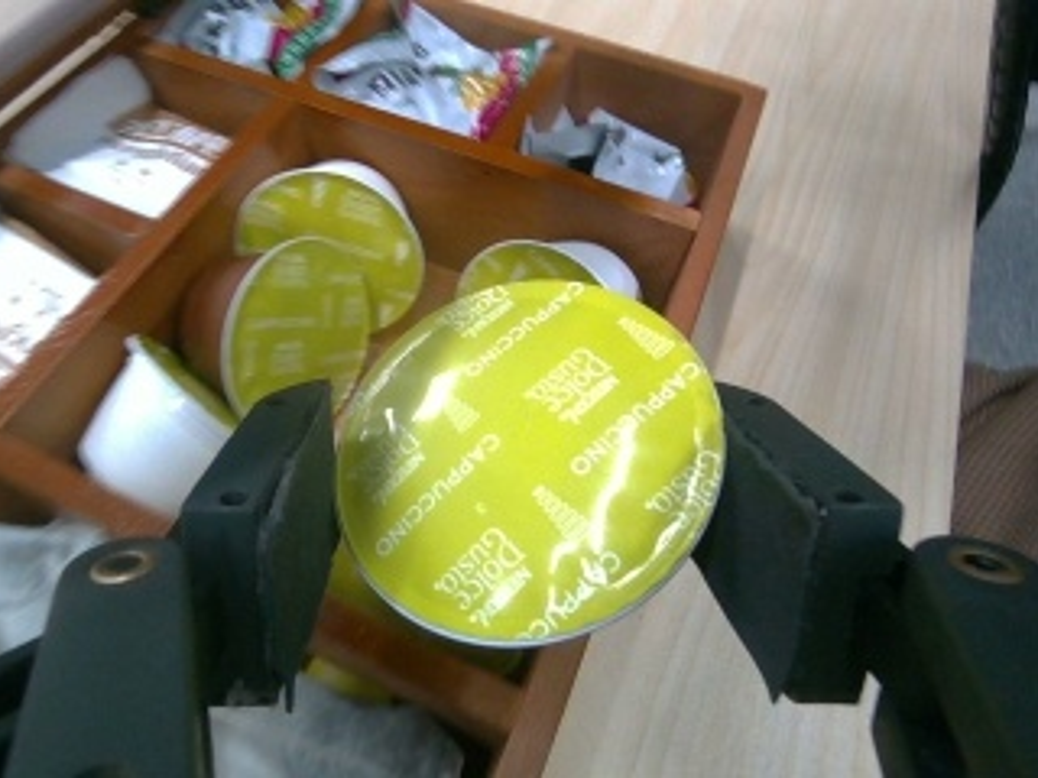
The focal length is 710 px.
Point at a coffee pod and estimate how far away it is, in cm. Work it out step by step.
Position in the image: (530, 471)
Edges: (338, 465), (721, 465)
Size in pixels = 721 - 338 = 383 px
True size: about 4.7 cm
Distance = focal length * true size / size in pixels = 710 * 4.7 / 383 = 8.7 cm
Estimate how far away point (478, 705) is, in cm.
12.0
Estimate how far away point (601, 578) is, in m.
0.075
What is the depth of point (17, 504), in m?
0.150
